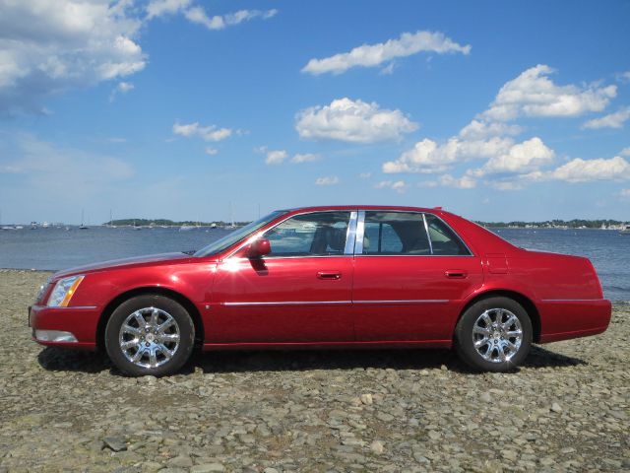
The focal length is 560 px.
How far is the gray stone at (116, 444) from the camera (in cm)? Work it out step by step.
Edge pixels: (102, 444), (127, 444)
Real span ≈ 15.8 cm
Span in the image = 127 − 102 = 25 px
Distance = focal length × real span ÷ span in the image = 560 × 15.8 ÷ 25 = 353.9 cm
